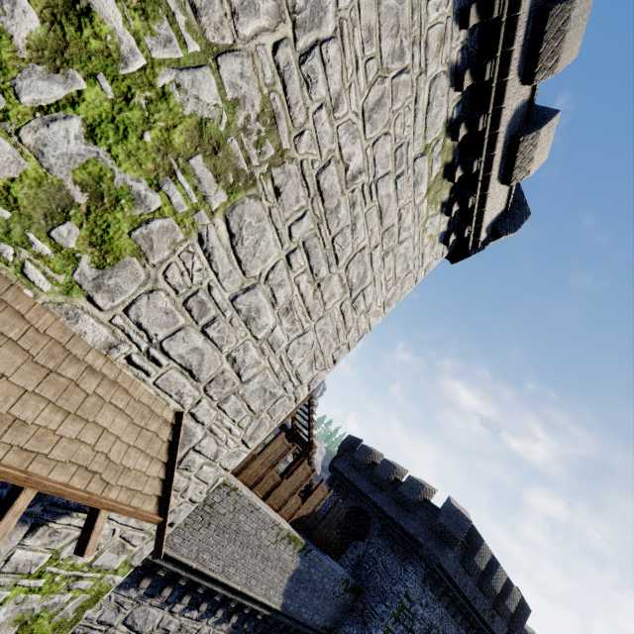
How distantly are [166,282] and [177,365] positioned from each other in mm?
1403

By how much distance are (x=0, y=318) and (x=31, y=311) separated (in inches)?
10.4

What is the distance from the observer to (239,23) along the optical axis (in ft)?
11.6

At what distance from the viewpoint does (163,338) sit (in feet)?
15.1

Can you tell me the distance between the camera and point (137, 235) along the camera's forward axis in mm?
3764

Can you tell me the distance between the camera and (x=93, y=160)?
3.20m

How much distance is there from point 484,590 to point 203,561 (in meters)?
17.5

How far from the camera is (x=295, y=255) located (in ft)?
18.5

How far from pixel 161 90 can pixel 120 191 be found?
114 centimetres

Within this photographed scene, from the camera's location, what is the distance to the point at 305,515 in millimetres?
13906

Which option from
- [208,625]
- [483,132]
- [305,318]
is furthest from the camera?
[208,625]

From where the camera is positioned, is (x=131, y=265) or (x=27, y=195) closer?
(x=27, y=195)

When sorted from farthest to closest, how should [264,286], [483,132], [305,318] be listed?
1. [483,132]
2. [305,318]
3. [264,286]

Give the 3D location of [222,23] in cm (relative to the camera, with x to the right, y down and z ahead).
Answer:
(-102, -318, 343)

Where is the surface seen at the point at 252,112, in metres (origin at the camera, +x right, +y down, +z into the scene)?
(-0.83, -2.62, 4.05)

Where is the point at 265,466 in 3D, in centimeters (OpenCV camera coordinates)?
(-190, 557, 1184)

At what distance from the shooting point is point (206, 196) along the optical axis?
13.5 ft

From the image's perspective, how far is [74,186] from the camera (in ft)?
10.4

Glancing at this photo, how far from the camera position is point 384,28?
192 inches

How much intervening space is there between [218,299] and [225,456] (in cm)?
377

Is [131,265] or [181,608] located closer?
[131,265]

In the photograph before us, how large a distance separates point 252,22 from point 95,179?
2.51m
